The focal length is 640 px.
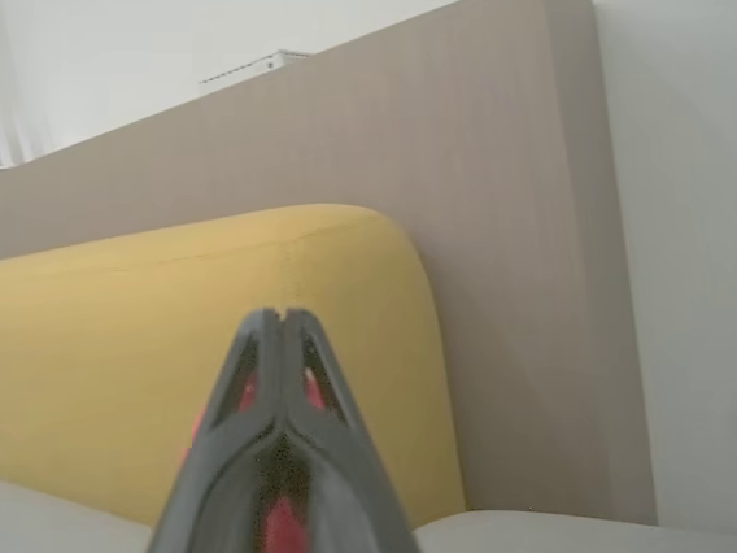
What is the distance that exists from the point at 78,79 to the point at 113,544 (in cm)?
128.7

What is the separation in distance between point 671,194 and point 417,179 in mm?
349

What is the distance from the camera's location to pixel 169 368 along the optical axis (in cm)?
74.1

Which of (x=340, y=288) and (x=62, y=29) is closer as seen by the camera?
(x=340, y=288)

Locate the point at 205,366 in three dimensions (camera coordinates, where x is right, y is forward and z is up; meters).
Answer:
(-0.186, 0.708, -0.104)

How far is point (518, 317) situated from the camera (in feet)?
2.795

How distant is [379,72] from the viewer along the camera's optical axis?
0.880 metres

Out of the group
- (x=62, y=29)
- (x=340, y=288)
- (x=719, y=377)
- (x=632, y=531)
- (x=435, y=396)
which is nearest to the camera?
(x=632, y=531)

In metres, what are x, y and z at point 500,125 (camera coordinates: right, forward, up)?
(0.160, 0.814, 0.187)

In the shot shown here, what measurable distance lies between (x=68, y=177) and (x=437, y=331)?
0.902 meters

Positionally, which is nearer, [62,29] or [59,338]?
[59,338]

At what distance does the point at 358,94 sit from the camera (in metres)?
0.903

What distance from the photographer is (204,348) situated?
0.706m

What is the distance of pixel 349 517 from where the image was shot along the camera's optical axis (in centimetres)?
6.8

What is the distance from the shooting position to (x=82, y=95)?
1564 mm

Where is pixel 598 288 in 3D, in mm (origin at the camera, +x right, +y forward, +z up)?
(290, 855, -16)

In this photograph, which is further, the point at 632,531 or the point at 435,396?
the point at 435,396

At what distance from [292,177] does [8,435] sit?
0.647m

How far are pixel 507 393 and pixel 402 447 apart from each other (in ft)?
0.628

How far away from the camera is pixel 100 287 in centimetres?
82.3

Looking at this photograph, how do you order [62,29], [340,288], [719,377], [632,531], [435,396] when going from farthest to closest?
[62,29] → [719,377] → [435,396] → [340,288] → [632,531]

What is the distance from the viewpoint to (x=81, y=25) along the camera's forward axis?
1.512m

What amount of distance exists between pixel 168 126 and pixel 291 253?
562 mm
